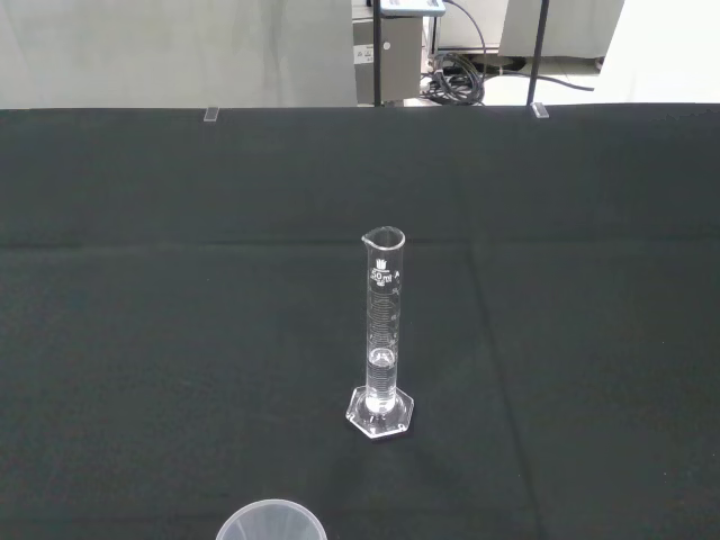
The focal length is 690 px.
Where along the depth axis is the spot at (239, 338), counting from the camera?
approximately 68.6 centimetres
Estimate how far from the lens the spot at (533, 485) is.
approximately 56.5 centimetres
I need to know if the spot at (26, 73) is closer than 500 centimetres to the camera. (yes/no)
yes
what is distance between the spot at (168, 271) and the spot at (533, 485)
approximately 44.2 centimetres
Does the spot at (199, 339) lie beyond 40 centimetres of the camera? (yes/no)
yes
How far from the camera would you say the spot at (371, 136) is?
approximately 99.4 centimetres
